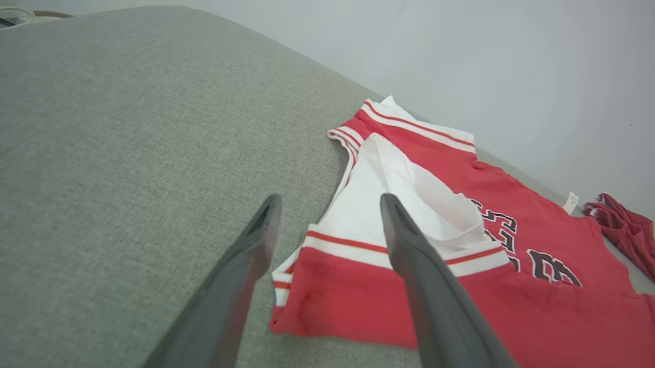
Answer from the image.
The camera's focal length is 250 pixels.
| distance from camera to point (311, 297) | 128 mm |
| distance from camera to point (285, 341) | 118 mm |
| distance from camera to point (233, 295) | 65 mm |
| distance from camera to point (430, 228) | 181 mm |
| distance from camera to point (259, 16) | 515 mm |
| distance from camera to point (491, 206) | 254 mm |
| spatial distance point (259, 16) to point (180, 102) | 438 mm |
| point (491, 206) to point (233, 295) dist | 273 mm |
